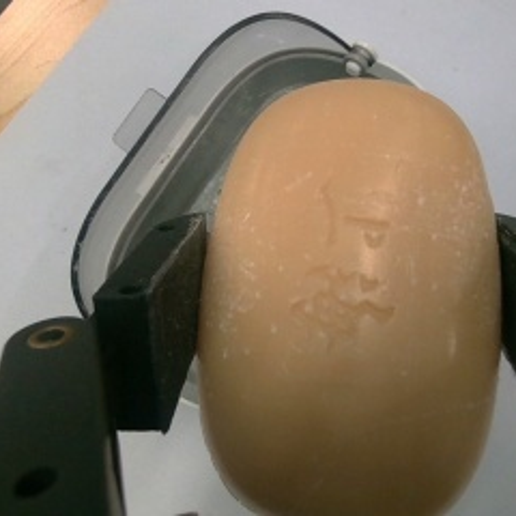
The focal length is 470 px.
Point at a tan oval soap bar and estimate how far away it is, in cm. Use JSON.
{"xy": [349, 345], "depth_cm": 7.3}
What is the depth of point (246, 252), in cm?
8.0
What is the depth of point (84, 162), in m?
0.208
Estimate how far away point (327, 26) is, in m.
0.213
